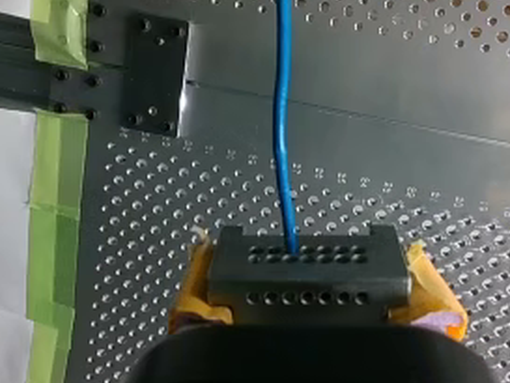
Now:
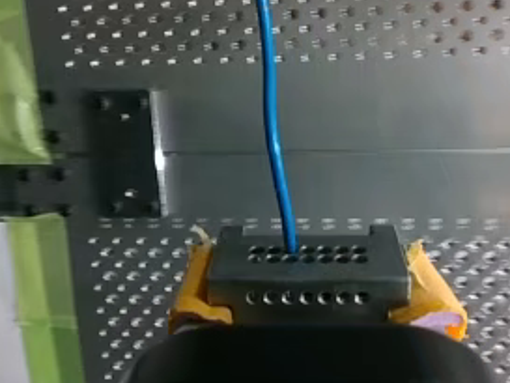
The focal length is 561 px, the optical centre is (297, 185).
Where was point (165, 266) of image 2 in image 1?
[168, 181]
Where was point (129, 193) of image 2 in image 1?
[151, 110]
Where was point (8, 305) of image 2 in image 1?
[23, 188]
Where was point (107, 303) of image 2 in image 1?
[111, 204]
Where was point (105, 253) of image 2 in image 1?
[118, 159]
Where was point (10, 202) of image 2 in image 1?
[43, 97]
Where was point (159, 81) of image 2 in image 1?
[198, 16]
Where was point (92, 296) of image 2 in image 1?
[100, 194]
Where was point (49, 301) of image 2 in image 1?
[60, 192]
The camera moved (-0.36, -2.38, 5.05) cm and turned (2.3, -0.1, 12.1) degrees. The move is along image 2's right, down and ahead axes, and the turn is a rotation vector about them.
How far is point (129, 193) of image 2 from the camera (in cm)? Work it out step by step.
Same point in image 1: (151, 110)
Lens distortion: small
Without the rotation = (151, 110) rotated by (-2.3, 0.1, -12.1) degrees = (142, 165)
Shift in y = 165 - 193 = -28 px
Pixels from centre = 165 - 185 = -20 px
Depth = (focal length × move down - pixels from centre × move ahead) / shift = (561 × (-2.38) - (-20) × 5.05) / (-28) = (-1335.18 - (-101)) / (-28) = -1234.18 / (-28) = 44.1 cm
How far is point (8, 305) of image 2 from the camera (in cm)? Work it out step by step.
Same point in image 1: (23, 188)
Lens distortion: small
Without the rotation = (23, 188) rotated by (-2.3, 0.1, -12.1) degrees = (32, 268)
Shift in y = 268 - 305 = -37 px
Pixels from centre = 268 - 185 = 83 px
Depth = (focal length × move down - pixels from centre × move ahead) / shift = (561 × (-2.38) - 83 × 5.05) / (-37) = (-1335.18 - 419.15) / (-37) = -1754.33 / (-37) = 47.4 cm
